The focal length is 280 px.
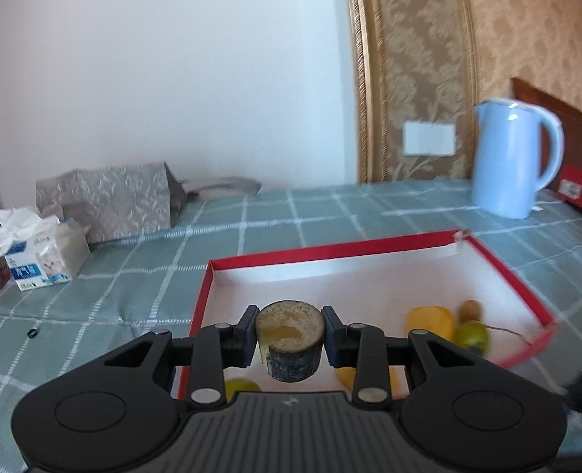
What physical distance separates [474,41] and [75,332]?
1.099 meters

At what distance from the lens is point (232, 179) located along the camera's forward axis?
56.3 centimetres

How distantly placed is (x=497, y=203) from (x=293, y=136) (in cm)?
52.3

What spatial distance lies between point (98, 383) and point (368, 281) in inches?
11.01

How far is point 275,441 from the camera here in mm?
45

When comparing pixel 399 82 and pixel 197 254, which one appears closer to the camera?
pixel 197 254

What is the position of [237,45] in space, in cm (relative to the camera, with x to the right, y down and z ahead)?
(-13.5, -48.9, 59.9)

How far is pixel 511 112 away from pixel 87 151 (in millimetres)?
1033

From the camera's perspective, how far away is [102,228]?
420 mm

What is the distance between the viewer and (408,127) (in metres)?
0.657

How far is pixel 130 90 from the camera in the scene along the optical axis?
1.966 ft

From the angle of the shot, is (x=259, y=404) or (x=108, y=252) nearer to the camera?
(x=259, y=404)

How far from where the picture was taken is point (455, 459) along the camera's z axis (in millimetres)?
34

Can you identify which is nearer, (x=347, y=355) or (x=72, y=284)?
(x=347, y=355)

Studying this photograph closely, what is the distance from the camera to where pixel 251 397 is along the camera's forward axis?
0.059 m

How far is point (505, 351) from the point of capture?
183 millimetres

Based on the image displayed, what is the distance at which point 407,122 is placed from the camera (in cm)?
65.1

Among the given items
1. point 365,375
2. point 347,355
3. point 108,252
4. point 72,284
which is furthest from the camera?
point 108,252

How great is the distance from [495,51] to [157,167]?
1058mm

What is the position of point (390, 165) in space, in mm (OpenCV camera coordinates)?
(260, -187, 695)

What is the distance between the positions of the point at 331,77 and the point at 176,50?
1.369ft

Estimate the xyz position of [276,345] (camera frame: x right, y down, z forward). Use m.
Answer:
(-0.006, 0.047, 0.118)

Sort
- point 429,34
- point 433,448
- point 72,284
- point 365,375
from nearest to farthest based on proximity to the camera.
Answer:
point 433,448 → point 365,375 → point 72,284 → point 429,34
